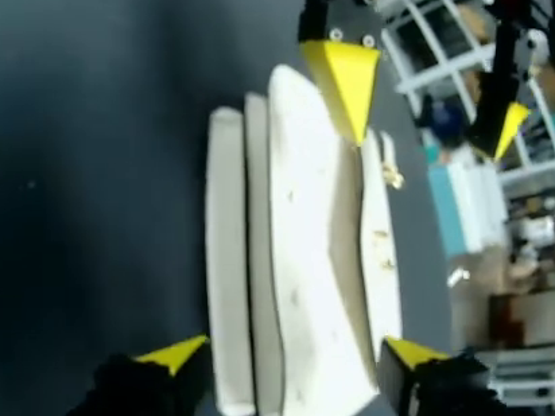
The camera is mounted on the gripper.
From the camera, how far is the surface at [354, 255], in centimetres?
About 16.2 centimetres
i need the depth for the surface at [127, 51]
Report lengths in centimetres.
About 15.4 centimetres
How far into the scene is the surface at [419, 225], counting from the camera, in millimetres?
About 375 millimetres
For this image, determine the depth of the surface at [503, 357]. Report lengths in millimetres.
About 2067 millimetres
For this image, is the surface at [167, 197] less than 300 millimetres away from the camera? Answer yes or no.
Yes
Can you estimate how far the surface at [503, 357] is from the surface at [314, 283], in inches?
About 136.0 inches
